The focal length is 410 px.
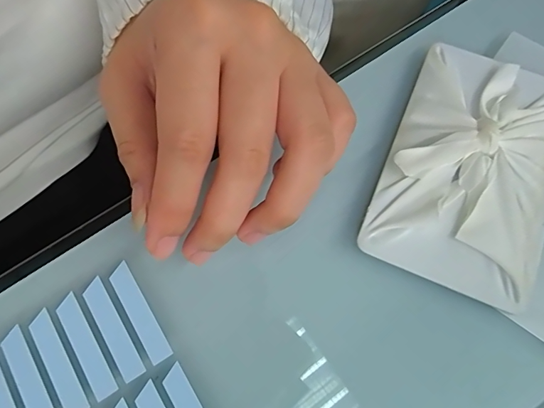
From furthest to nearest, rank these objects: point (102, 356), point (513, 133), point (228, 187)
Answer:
1. point (513, 133)
2. point (102, 356)
3. point (228, 187)

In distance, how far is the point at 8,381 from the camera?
0.503 feet

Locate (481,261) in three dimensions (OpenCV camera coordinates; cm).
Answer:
(8.4, 2.3, 16.4)

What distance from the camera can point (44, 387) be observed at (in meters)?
0.15

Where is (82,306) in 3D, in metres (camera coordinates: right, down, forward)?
(-0.076, 0.041, 0.163)

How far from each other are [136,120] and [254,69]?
0.168 ft

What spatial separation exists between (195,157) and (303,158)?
0.04 m

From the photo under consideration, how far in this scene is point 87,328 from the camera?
0.526 ft

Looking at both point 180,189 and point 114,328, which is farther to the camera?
point 114,328

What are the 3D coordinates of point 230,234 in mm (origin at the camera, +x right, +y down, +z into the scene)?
(-15, 11, 149)

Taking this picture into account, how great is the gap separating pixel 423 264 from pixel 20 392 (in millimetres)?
164

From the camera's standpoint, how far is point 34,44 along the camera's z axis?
0.576 feet

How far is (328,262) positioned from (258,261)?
1.18 inches

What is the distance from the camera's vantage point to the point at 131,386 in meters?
0.15

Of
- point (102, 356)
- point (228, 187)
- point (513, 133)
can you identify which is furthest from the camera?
point (513, 133)

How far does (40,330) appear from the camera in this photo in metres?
0.16

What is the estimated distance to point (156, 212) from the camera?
0.14m

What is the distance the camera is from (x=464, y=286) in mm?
163

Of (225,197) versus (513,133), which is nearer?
(225,197)

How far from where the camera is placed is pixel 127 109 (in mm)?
154

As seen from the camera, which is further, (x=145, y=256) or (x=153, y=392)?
(x=145, y=256)

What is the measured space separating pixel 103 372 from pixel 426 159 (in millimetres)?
155

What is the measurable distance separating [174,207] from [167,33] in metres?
0.06
